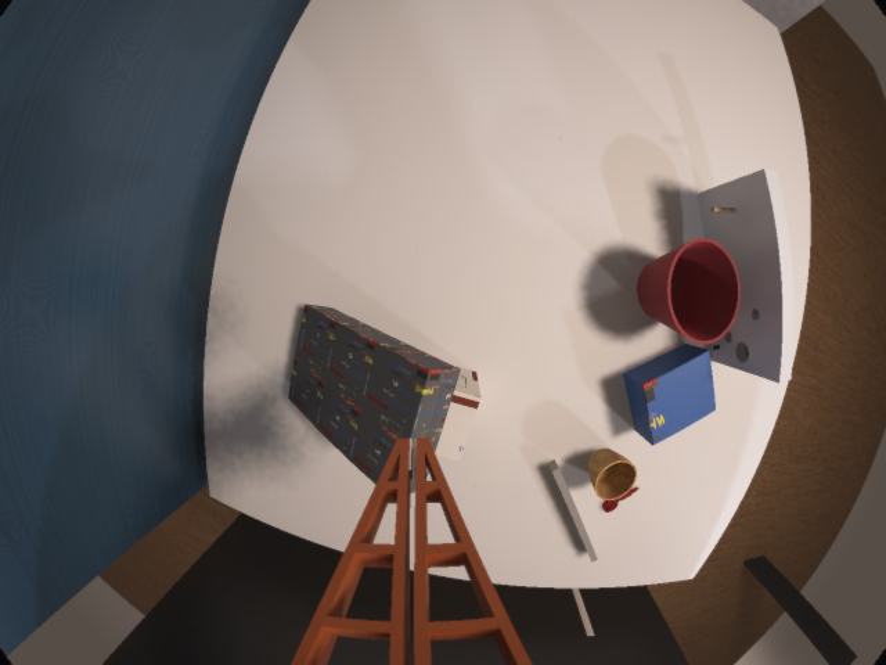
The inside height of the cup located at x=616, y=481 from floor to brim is 0.03m.
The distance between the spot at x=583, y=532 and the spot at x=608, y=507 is 0.04m.
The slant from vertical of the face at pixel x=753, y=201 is 0 degrees.
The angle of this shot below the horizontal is 82 degrees.
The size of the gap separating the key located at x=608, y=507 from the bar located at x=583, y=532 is 0.03m.
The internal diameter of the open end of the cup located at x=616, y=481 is 0.04m.
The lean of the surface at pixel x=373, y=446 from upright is 53 degrees.
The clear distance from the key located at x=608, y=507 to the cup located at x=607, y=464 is 0.04m.
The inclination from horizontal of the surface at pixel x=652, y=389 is 1 degree.
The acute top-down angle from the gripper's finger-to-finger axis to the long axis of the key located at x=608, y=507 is 27 degrees.
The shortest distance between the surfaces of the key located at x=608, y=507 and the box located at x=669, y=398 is 0.08m.
